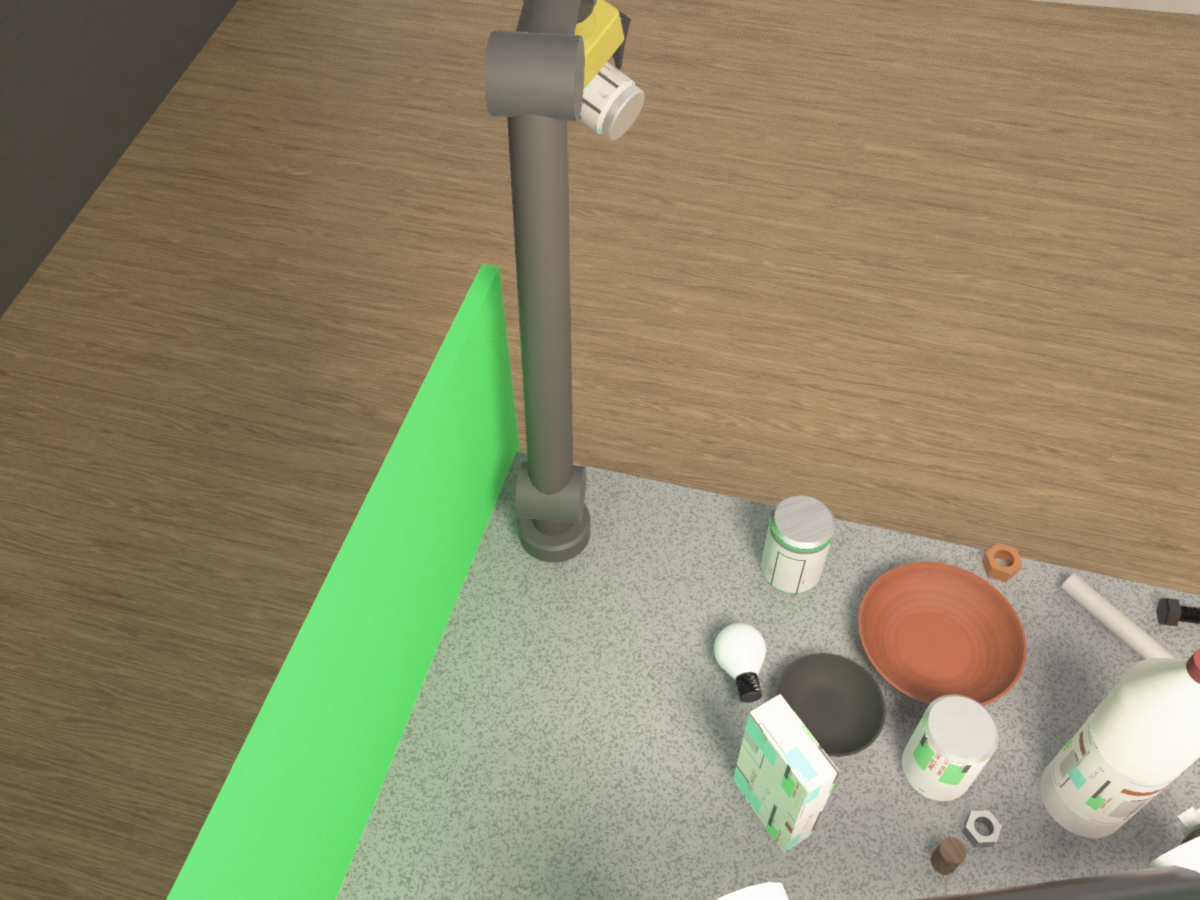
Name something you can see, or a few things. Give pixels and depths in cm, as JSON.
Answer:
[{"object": "bowl", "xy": [834, 702], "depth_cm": 119.3}]

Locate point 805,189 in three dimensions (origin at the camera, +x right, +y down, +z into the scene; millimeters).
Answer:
(607, -769, 3137)

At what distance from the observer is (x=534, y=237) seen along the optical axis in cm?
98.9

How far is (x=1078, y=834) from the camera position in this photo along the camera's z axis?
3.618 ft

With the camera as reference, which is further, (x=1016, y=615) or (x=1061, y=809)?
(x=1016, y=615)

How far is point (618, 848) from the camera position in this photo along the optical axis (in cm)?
110.0

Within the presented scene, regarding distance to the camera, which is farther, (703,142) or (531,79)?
(703,142)

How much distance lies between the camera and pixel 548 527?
1283mm

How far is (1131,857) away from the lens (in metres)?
1.090

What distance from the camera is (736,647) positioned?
3.870 ft

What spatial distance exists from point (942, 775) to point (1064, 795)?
127 mm

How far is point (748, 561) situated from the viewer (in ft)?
4.306

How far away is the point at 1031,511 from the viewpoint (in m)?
2.423

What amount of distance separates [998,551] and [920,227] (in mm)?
1937

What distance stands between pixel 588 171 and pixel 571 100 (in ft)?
7.815

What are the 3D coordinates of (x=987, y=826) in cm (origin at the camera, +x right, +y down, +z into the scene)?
(40.4, 39.3, 110.9)

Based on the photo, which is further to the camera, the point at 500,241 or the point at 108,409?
the point at 500,241

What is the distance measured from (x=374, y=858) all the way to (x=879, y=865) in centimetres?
51.9
